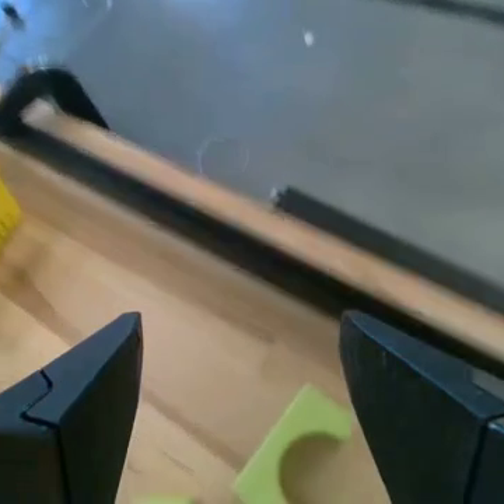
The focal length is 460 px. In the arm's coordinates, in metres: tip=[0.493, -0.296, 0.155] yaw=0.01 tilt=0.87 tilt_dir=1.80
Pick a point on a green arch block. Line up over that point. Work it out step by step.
Green arch block: at (276, 445)
Spot straight below the gripper: (289, 409)
Offset right in the picture ≈ -0.007 m
Offset up in the picture ≈ -0.016 m
Picture right, in the arm's axes = (cos(yaw), sin(yaw)) = (cos(0.01), sin(0.01)) = (1.000, 0.010)
Picture up, in the arm's axes = (-sin(yaw), cos(yaw)) = (-0.010, 1.000)
Move = offset right * picture right + offset up * picture up = -0.007 * (1.000, 0.010) + (-0.016) * (-0.010, 1.000) = (-0.007, -0.016) m
Target = tip + move = (0.493, -0.296) + (-0.007, -0.016) = (0.486, -0.312) m
Distance to move = sqrt((-0.007)^2 + (-0.016)^2) = 0.017 m
Lined up before the move (within 0.02 m)? 0.017 < 0.02, so yes
